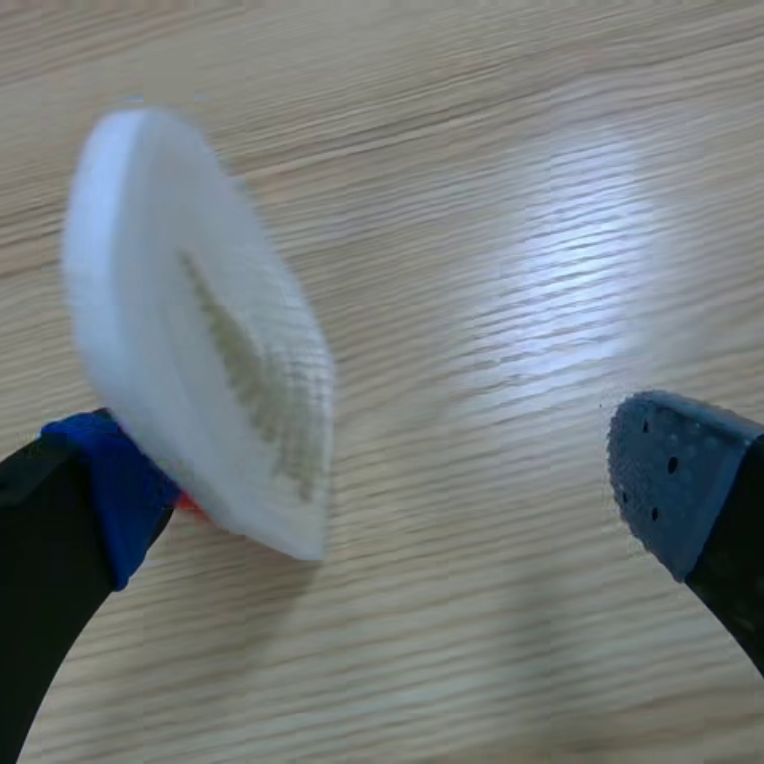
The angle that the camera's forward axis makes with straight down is 22°.
